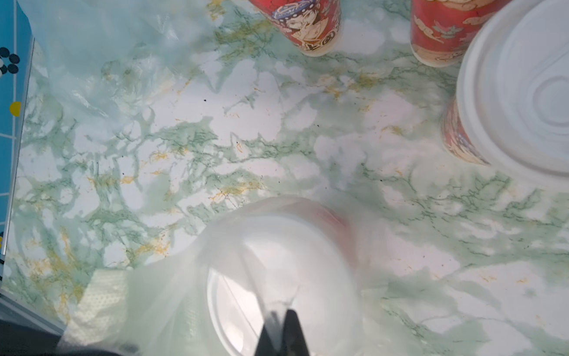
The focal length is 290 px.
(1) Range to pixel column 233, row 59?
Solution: ~14.1 inches.
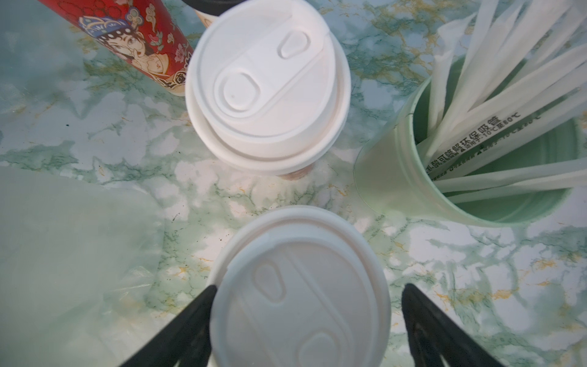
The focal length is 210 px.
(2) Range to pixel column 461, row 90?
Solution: ~5.5 inches.
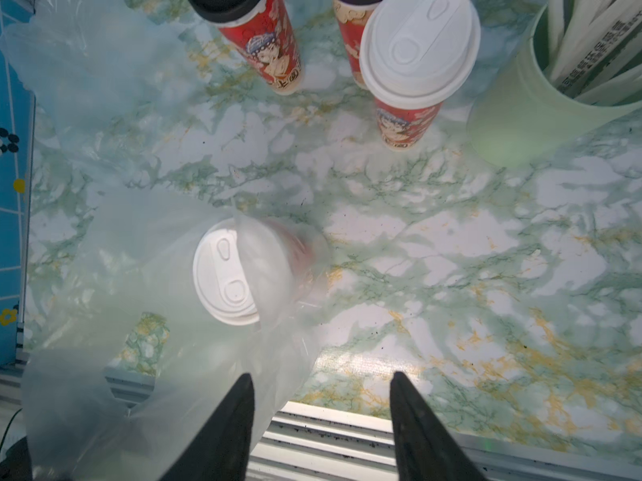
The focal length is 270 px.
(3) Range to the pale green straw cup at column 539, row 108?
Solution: ~8.9 inches.
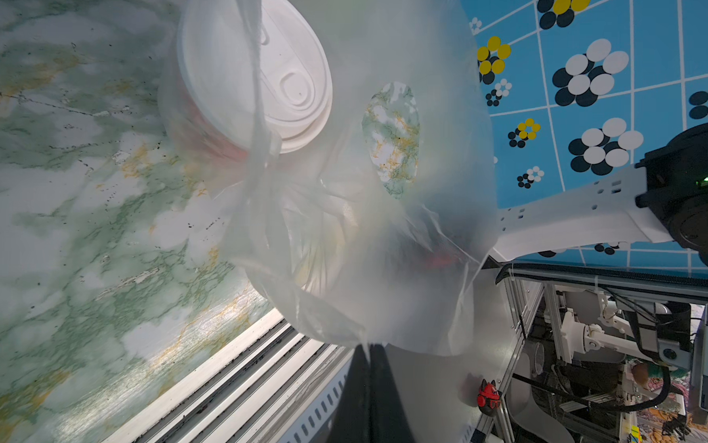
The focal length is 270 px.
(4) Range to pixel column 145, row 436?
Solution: ~10.3 inches.
